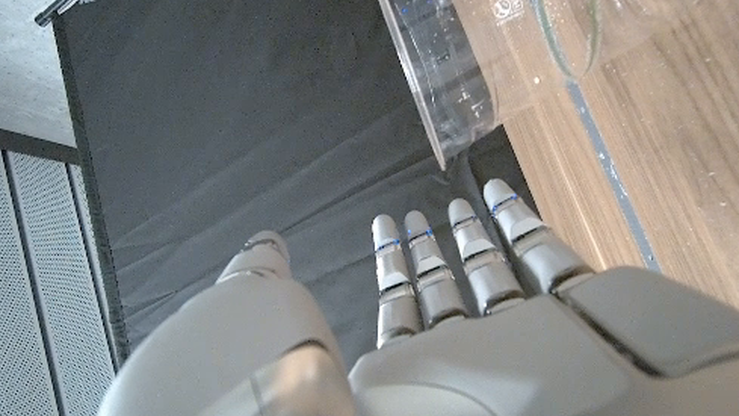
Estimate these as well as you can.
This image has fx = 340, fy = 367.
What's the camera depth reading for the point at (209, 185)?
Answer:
27.9 inches
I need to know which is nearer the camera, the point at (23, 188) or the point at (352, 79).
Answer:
The point at (352, 79)
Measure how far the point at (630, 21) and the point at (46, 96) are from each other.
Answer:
69.1 inches
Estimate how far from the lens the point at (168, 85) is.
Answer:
31.0 inches
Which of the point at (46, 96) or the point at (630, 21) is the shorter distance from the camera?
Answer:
The point at (630, 21)
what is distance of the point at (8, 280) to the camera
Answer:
47.7 inches
